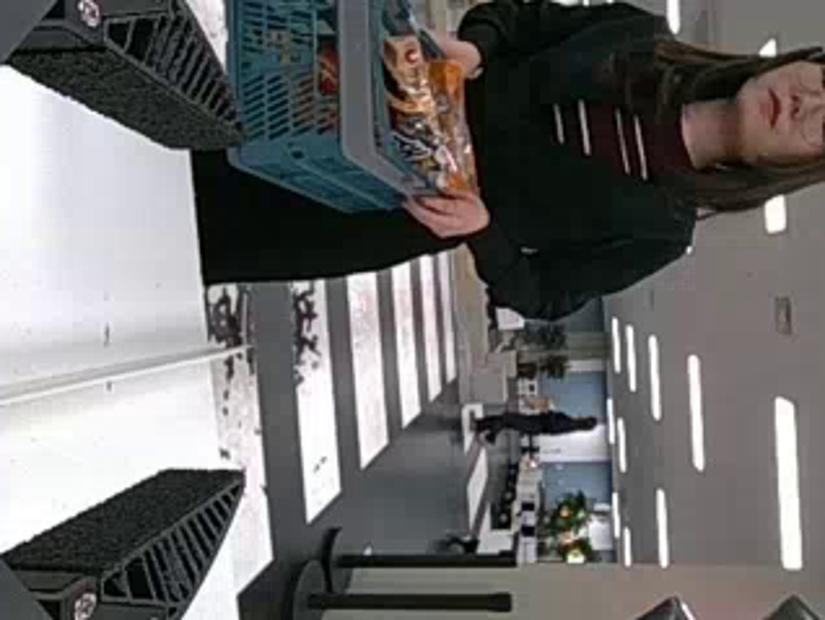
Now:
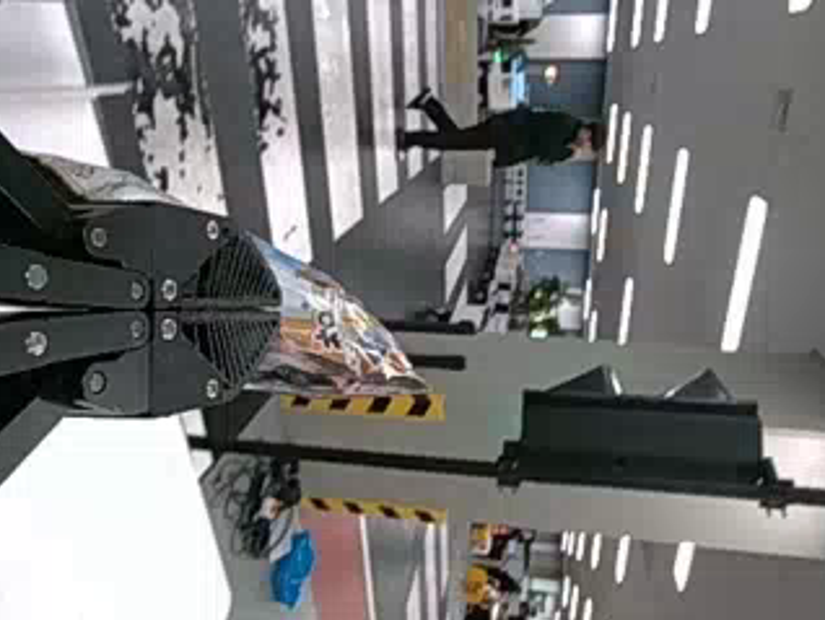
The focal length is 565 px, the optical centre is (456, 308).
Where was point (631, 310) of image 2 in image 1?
[667, 525]
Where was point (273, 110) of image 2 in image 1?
[309, 345]
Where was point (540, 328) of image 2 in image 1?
[576, 552]
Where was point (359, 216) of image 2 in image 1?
[384, 442]
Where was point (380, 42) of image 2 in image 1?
[401, 281]
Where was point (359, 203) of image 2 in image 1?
[384, 429]
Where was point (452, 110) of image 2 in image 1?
[465, 335]
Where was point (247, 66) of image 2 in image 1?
[290, 308]
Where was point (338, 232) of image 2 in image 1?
[365, 459]
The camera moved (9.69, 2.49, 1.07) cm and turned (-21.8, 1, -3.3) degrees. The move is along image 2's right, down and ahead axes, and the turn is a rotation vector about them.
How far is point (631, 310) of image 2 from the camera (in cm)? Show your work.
Same point in image 1: (667, 525)
Lens distortion: small
With the camera's turn undone = (667, 525) rotated by (21.8, -1, 3.3) degrees = (636, 310)
Parallax in x = 636 - 631 = 5 px, too small to triangulate
Estimated depth ≈ 848.5 cm
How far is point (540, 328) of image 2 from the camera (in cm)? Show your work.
Same point in image 1: (576, 552)
Lens distortion: small
With the camera's turn undone = (576, 552) rotated by (21.8, -1, 3.3) degrees = (549, 329)
Parallax in x = 549 - 540 = 9 px, too small to triangulate
Estimated depth ≈ 1105.4 cm
